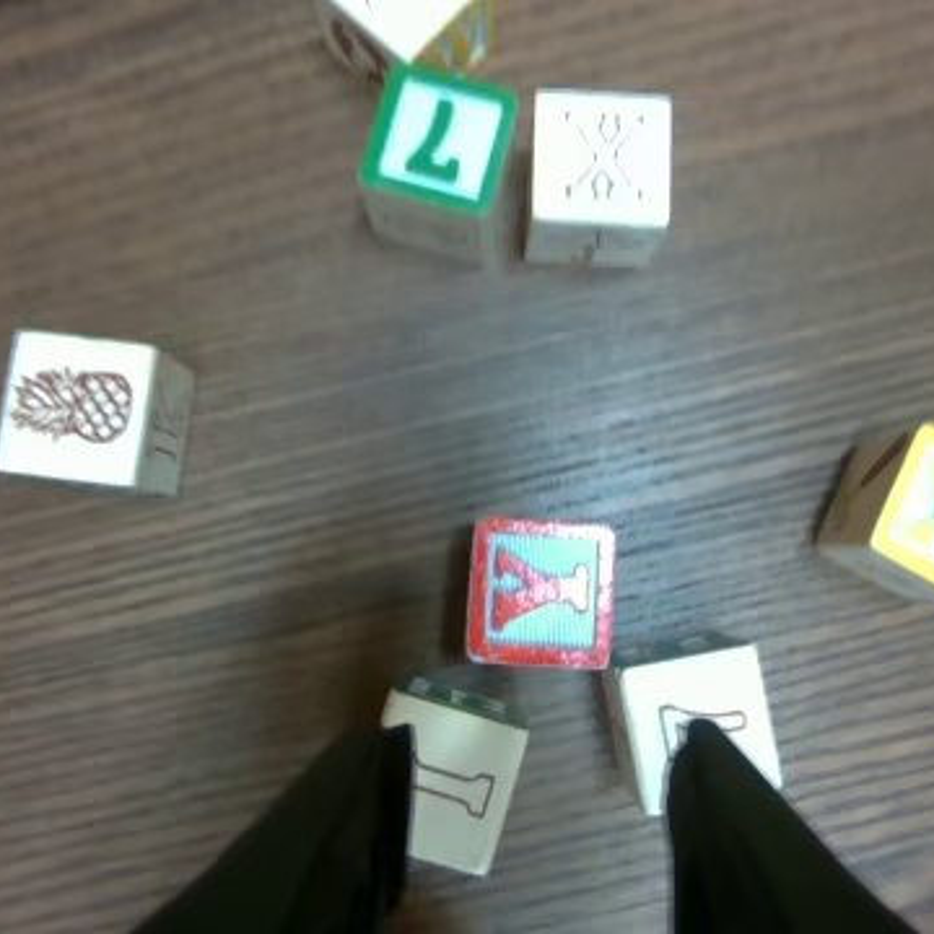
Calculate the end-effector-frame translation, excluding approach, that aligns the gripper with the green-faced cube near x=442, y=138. left 1.5 cm, up 5.6 cm
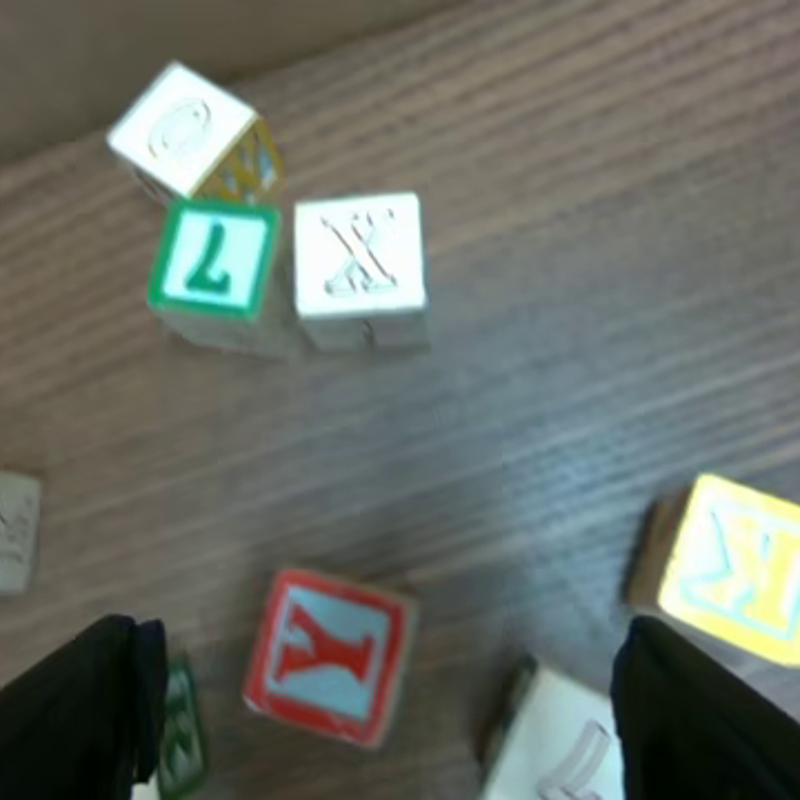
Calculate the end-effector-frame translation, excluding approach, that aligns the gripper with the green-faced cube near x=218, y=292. left 3.4 cm, up 1.9 cm
